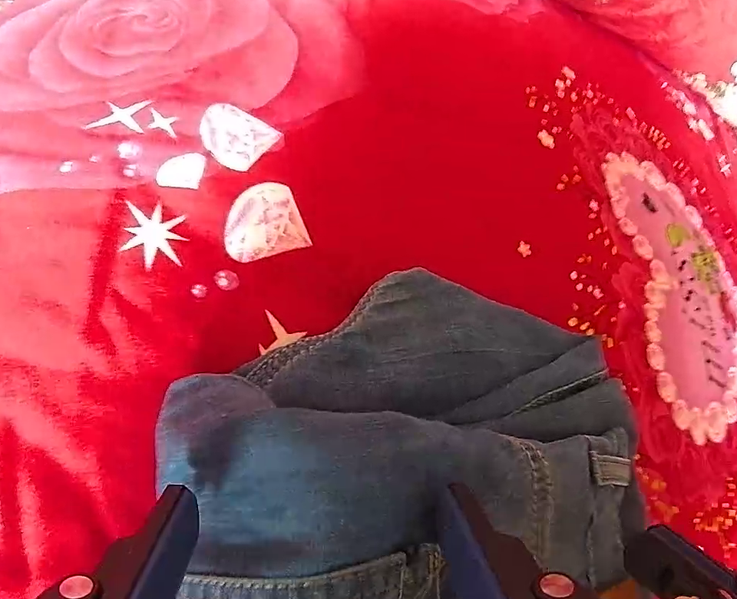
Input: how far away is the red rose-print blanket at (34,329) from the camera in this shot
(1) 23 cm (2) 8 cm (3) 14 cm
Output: 3
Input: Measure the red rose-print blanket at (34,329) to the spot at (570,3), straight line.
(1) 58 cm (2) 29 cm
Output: 1
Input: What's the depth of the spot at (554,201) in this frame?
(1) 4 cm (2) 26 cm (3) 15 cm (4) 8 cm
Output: 2
